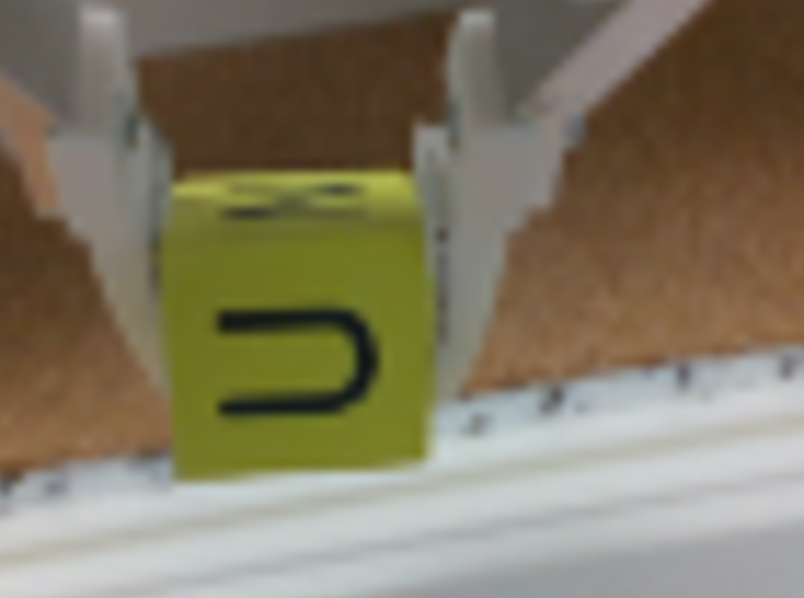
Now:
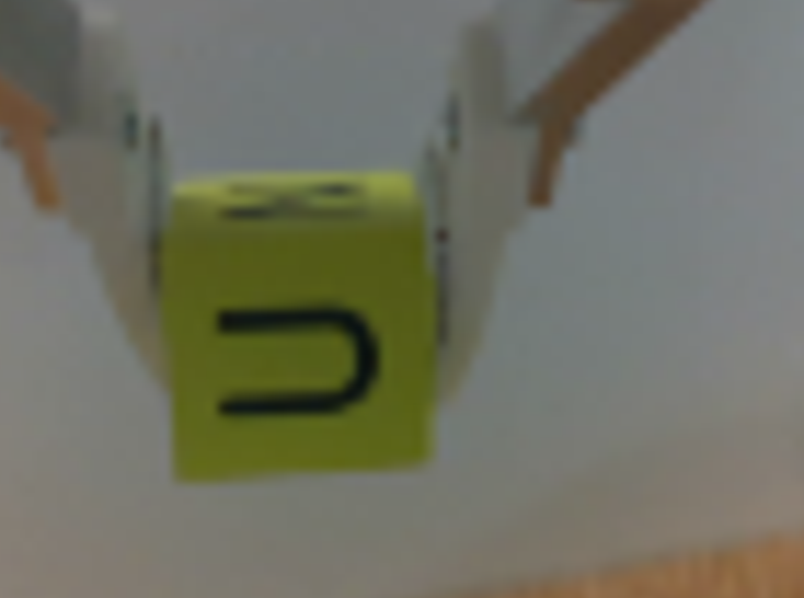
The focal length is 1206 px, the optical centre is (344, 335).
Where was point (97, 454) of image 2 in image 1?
out of view
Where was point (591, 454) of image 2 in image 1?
out of view
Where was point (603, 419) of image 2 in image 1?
out of view
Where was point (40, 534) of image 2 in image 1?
out of view
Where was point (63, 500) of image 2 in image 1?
out of view
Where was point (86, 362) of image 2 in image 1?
out of view
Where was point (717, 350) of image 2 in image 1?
out of view
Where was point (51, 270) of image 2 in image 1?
out of view
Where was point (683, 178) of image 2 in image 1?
out of view
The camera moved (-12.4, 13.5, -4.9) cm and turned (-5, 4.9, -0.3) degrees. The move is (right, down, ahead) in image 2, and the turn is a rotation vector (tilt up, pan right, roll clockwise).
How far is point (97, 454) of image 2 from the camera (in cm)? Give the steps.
In image 1: out of view, so can't triangulate
Depth by eye ≈ 34.5 cm
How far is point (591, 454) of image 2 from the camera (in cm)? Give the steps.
In image 1: out of view, so can't triangulate
Depth by eye ≈ 38.9 cm
